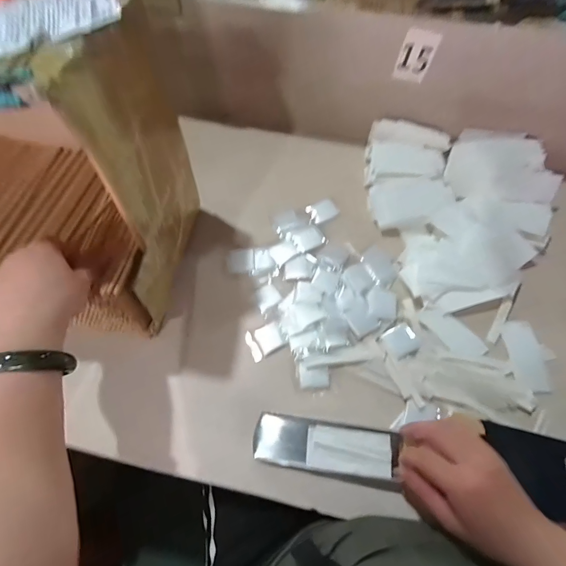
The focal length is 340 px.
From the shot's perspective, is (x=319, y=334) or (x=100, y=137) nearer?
(x=100, y=137)

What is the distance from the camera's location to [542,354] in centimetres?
45.7

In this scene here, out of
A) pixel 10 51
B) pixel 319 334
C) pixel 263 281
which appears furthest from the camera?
pixel 263 281

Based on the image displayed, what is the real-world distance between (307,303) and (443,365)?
0.200 meters

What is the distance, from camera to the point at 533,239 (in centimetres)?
51.5

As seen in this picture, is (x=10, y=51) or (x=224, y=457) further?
(x=224, y=457)

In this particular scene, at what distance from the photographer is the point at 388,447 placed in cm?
39.6

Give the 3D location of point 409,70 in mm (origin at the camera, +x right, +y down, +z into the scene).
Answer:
(195, -329, 523)

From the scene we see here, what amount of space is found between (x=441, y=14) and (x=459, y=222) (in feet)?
2.175

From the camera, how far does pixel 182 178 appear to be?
472mm

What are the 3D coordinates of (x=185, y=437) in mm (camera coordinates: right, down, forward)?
(-122, 193, 422)

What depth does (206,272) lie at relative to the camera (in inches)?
21.00

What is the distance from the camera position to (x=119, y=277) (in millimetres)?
376

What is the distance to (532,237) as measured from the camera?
1.691ft

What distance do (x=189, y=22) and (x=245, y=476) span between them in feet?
2.224

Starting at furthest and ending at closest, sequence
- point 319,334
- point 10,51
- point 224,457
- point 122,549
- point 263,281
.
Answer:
point 122,549 > point 263,281 > point 319,334 > point 224,457 > point 10,51

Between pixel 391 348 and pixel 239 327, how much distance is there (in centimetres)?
21.6

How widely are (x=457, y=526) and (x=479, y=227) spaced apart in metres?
0.396

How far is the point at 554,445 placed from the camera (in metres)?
0.386

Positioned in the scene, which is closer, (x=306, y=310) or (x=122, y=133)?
(x=122, y=133)

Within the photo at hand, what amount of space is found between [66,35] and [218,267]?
32.8 centimetres

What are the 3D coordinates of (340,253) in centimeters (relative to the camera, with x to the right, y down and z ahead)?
(9.2, -4.7, 53.8)

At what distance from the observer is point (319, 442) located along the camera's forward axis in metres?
0.402
